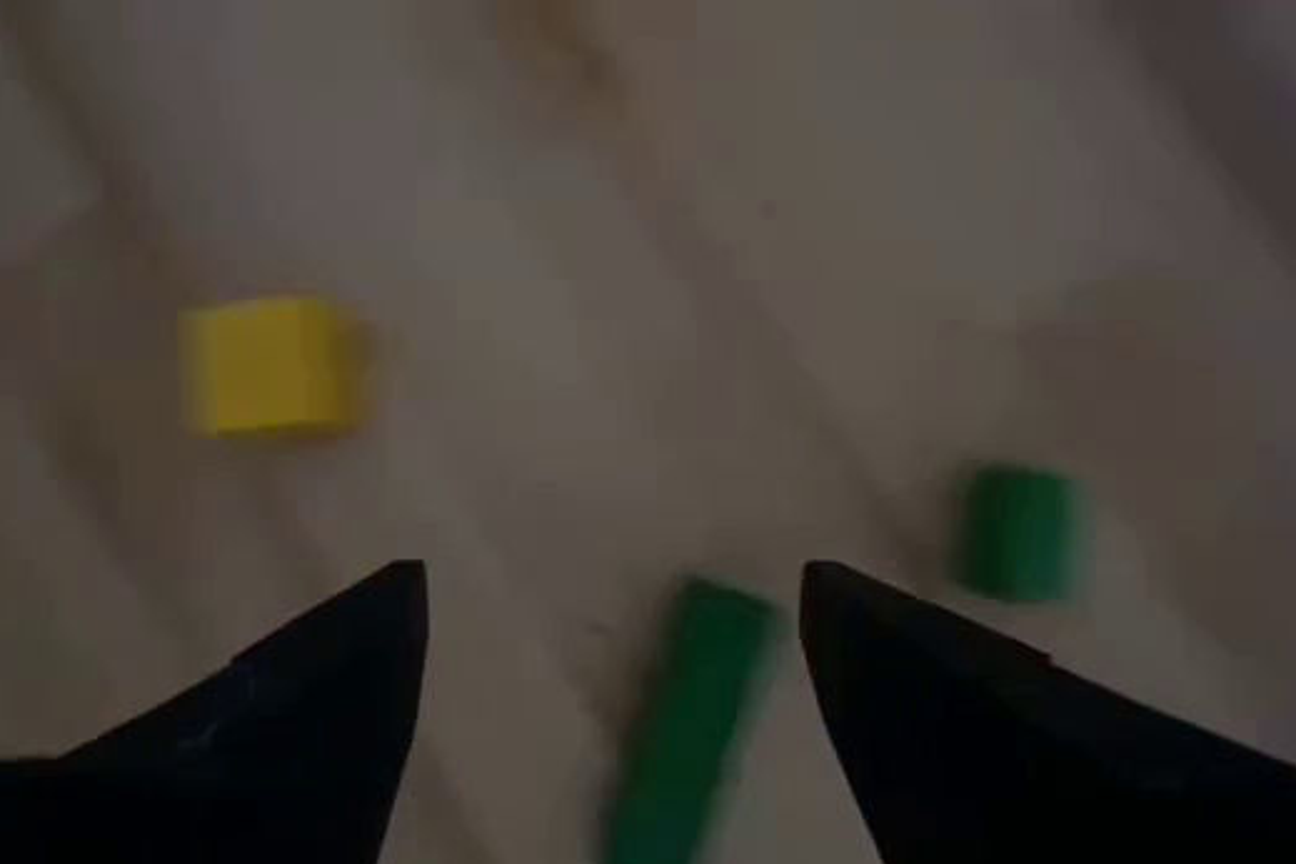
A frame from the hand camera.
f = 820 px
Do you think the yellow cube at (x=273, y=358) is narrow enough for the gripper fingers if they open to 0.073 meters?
Yes
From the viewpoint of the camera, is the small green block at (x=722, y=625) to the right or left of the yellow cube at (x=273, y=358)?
Right
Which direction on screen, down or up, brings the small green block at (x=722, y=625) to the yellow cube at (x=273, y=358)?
Up
